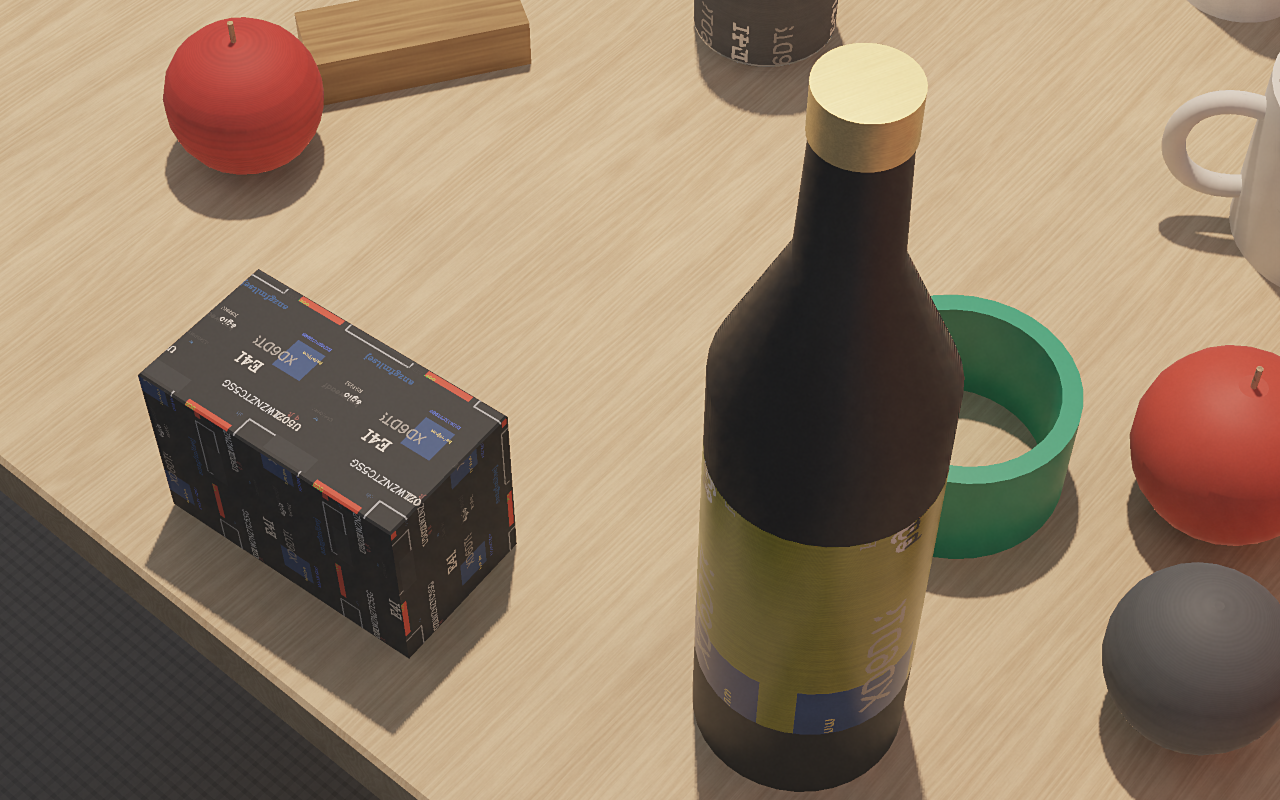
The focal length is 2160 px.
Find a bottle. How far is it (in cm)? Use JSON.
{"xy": [826, 453], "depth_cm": 61.1}
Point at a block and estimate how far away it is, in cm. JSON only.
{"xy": [411, 43], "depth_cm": 96.5}
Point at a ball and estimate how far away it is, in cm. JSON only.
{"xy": [1195, 658], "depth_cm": 72.3}
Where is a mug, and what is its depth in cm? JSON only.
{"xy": [1254, 176], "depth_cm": 89.5}
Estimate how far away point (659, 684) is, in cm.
78.6
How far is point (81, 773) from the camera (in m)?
1.450
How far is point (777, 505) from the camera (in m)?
0.633
